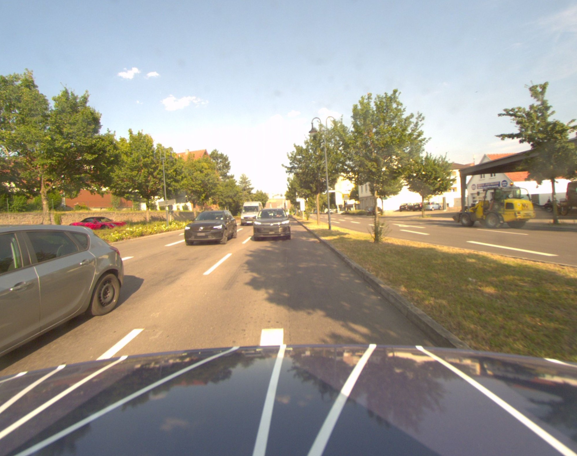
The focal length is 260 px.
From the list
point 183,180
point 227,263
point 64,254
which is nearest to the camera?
point 64,254

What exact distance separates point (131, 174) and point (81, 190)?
8489mm

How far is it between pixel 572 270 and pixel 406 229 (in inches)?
455

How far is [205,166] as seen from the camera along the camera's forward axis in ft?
103

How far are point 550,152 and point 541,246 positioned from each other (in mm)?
9057

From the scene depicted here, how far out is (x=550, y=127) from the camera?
1435 cm

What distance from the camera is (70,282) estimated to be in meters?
3.45

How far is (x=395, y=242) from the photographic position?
11006 mm

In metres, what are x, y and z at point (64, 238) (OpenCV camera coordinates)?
(-3.33, 0.16, 3.87)

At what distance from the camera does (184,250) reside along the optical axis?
11.6 meters

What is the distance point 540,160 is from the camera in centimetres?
1536

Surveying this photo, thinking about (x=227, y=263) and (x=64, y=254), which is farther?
(x=227, y=263)

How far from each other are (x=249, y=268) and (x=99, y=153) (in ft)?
36.3

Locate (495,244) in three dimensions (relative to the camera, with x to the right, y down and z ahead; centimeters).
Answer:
(794, 60, 1041)

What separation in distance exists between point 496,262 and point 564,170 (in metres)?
12.7

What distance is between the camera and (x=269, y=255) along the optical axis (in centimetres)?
951

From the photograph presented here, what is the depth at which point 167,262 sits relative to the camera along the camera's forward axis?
29.4 feet

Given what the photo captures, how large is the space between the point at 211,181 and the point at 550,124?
2931 centimetres

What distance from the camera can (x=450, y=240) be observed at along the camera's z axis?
11795mm

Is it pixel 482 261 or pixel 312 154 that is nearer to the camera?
pixel 482 261

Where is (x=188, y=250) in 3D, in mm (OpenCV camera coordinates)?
(-4442, 968, 11631)

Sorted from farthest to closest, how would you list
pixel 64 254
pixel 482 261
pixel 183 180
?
pixel 183 180
pixel 482 261
pixel 64 254

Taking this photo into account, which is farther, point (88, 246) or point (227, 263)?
point (227, 263)
